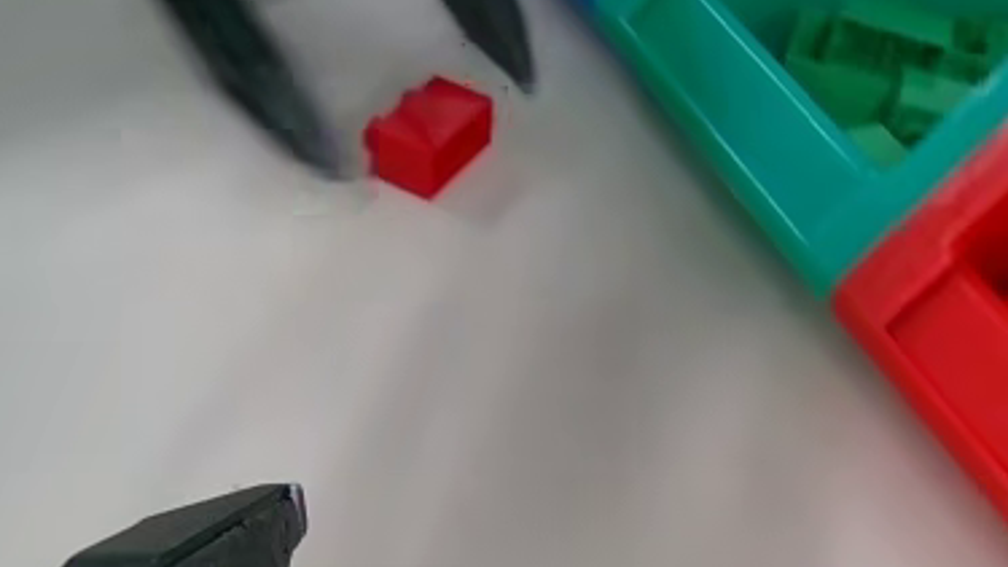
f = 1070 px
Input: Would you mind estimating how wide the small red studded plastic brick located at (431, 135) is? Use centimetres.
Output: 2 centimetres.
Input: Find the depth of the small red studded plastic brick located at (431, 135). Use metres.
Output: 0.27 metres.
